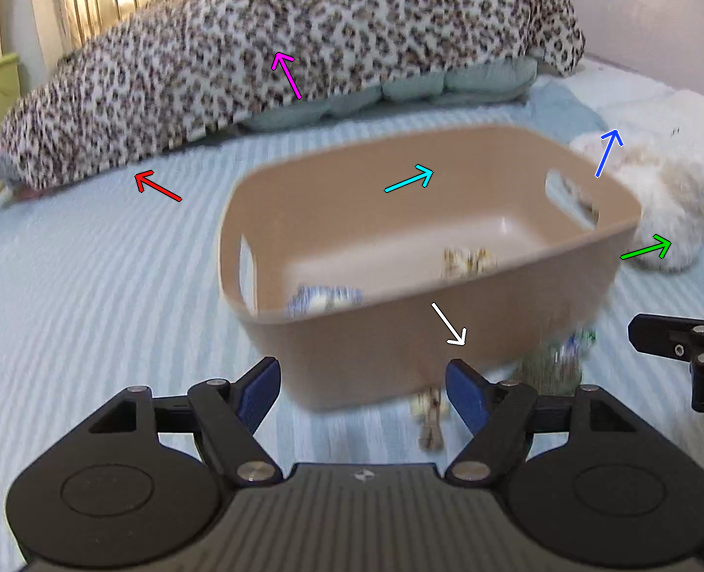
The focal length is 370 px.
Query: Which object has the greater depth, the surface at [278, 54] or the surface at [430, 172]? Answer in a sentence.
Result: The surface at [278, 54] sits farther back.
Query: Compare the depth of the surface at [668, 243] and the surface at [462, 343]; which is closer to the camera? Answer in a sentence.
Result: The surface at [462, 343] is closest.
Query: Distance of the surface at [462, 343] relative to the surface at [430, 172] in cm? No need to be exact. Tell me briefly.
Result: roughly 20 centimetres
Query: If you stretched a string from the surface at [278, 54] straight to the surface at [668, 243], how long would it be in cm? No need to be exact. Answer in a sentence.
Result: The distance is about 67 centimetres.
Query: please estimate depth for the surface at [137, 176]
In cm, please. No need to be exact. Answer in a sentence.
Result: It's roughly 61 centimetres from the lens.
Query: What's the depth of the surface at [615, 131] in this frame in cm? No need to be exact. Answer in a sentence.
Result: That's 32 centimetres.
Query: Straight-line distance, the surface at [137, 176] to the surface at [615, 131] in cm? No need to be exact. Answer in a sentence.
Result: That's roughly 79 centimetres.
